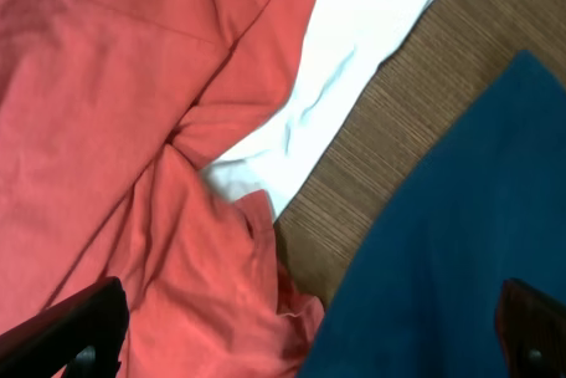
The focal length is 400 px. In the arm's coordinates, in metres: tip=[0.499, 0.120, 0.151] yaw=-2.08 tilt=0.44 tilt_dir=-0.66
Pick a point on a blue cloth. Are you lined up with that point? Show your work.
Blue cloth: pixel (519, 205)
Going straight down, the gripper lands at: (294, 203)
Offset right in the picture ≈ 0.148 m
Offset up in the picture ≈ -0.002 m
Picture right, in the arm's axes = (cos(yaw), sin(yaw)) = (cos(-2.08), sin(-2.08)) = (-0.487, -0.873)
Picture up, in the arm's axes = (-sin(yaw), cos(yaw)) = (0.873, -0.487)
Move = offset right * picture right + offset up * picture up = 0.148 * (-0.487, -0.873) + (-0.002) * (0.873, -0.487) = (-0.074, -0.128) m
Goal = tip + move = (0.499, 0.120) + (-0.074, -0.128) = (0.425, -0.008) m
Distance to move = sqrt((-0.074)^2 + (-0.128)^2) = 0.148 m
Lined up (within 0.02 m)? 0.148 >= 0.02, so no
